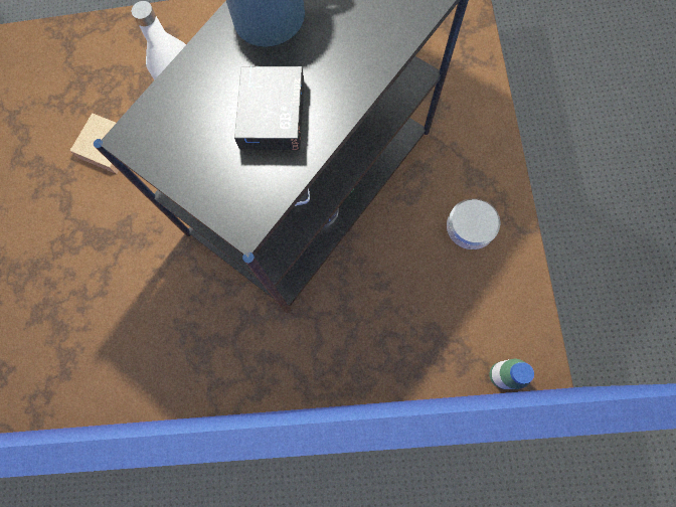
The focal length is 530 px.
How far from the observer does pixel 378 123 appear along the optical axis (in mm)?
804

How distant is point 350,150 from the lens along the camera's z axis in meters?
0.794

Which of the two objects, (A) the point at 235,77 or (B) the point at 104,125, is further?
(B) the point at 104,125

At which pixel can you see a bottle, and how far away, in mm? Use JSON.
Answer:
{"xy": [511, 374], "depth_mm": 796}

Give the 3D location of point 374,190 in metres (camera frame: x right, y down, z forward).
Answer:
(0.066, -0.114, 0.965)

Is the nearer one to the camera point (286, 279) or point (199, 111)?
point (199, 111)

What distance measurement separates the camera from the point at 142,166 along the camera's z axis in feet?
1.976

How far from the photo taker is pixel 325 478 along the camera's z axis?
1.448 metres

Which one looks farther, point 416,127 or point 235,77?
point 416,127

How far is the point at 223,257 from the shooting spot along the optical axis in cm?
93.9

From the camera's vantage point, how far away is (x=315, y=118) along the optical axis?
61.2 centimetres

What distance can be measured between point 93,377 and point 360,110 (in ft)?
2.181

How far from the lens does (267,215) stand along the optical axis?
0.583 m

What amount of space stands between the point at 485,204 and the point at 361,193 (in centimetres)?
21.4

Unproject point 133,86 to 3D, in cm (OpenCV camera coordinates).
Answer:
(-41.9, -34.4, 105.2)

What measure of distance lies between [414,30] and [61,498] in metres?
1.532

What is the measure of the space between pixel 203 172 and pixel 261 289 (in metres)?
0.369

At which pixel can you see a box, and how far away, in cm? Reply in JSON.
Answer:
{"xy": [270, 108], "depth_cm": 58.5}

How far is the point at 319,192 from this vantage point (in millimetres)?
777

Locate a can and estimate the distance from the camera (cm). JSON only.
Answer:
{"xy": [473, 223], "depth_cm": 92.2}
